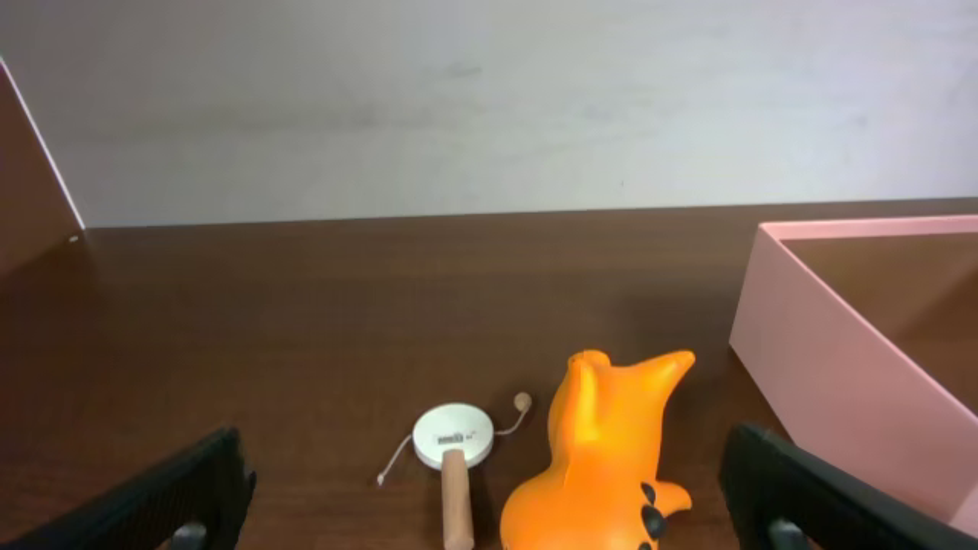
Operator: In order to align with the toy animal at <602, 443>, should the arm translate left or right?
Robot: right
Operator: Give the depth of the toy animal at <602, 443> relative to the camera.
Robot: approx. 0.233 metres
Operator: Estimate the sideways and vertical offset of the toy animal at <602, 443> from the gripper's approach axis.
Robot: right 0.053 metres / down 0.101 metres
